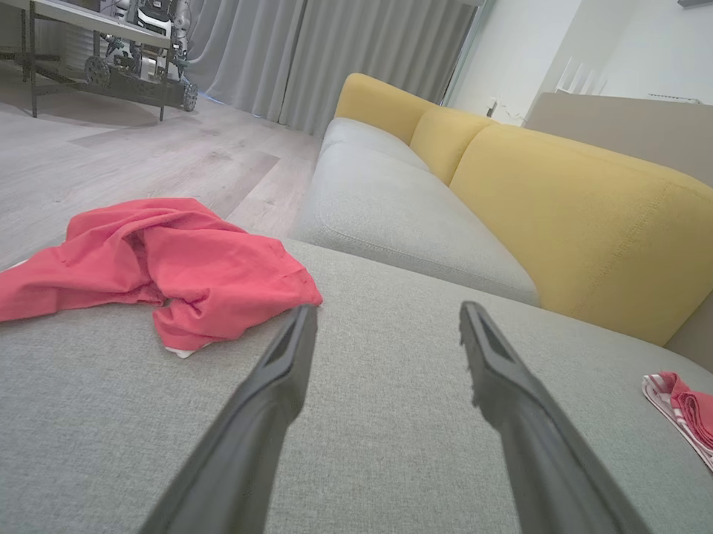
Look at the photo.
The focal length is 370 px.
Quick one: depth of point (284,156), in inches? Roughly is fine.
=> about 93 in
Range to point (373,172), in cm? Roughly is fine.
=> about 111 cm
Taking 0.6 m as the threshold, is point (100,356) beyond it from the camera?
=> no
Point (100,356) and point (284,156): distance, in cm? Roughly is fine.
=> about 226 cm
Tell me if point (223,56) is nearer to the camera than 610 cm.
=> yes
